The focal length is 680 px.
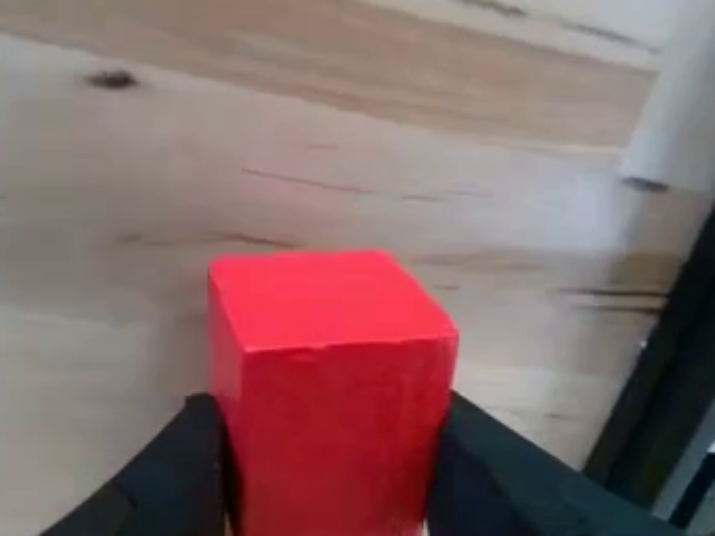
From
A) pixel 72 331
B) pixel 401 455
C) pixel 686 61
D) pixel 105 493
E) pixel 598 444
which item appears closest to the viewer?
pixel 105 493

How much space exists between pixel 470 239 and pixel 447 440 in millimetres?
55

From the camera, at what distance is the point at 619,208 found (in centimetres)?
14.6

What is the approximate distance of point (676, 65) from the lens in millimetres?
138

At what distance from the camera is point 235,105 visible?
110 millimetres

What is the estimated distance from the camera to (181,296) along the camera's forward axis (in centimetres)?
11.9

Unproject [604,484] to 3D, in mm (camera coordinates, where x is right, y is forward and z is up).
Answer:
(57, 166, -51)

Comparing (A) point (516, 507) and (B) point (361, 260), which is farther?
(B) point (361, 260)

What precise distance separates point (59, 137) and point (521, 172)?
0.083 m

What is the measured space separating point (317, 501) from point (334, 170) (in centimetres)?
5.7

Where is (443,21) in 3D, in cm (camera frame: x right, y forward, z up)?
(1.4, 11.8, 4.1)

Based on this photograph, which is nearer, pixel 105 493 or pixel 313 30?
pixel 105 493

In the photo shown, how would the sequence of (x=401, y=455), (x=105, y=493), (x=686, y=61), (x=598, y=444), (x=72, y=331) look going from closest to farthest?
(x=105, y=493), (x=401, y=455), (x=72, y=331), (x=686, y=61), (x=598, y=444)

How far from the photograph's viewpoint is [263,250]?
0.398ft

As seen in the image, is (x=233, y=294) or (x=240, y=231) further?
(x=240, y=231)

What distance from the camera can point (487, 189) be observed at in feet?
0.437

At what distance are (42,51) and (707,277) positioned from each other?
0.136 m

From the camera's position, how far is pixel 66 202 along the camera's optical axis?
0.347ft

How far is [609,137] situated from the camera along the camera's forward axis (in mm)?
138

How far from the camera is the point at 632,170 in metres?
0.143

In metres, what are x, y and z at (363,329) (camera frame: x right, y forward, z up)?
(0.001, 0.087, -0.008)

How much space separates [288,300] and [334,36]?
46 mm

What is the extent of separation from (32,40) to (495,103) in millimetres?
79
